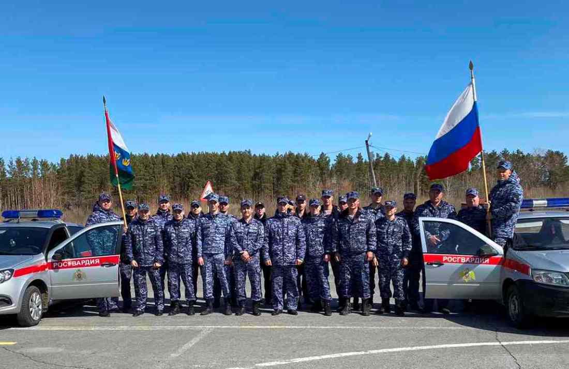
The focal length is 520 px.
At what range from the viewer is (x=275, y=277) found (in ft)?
27.8

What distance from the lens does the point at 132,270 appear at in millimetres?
8812

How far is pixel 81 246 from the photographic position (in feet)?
28.2

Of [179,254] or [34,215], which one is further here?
[34,215]

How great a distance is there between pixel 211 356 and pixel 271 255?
2.69 meters

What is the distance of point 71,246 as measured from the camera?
854 centimetres

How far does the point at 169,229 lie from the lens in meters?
8.52

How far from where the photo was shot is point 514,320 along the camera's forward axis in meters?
7.07

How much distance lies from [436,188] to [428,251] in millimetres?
1289

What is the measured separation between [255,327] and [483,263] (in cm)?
348

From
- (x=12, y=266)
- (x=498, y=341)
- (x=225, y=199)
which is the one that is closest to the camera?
(x=498, y=341)

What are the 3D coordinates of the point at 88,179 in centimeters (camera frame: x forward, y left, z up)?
(5319, 2021, 51)

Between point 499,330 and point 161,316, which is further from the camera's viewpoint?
point 161,316

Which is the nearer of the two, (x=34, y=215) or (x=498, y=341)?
(x=498, y=341)

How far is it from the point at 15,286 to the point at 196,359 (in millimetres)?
3335

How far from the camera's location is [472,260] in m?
7.67

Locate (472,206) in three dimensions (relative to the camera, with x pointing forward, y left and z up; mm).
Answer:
(8555, -3114, -364)

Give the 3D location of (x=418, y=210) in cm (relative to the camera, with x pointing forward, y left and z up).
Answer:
(873, -226, -43)

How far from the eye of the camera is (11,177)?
43.2 m

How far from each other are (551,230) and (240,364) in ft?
16.7

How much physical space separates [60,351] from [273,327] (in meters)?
2.84

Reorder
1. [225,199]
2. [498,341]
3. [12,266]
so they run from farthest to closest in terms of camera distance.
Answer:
[225,199]
[12,266]
[498,341]

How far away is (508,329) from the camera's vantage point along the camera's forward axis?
699cm
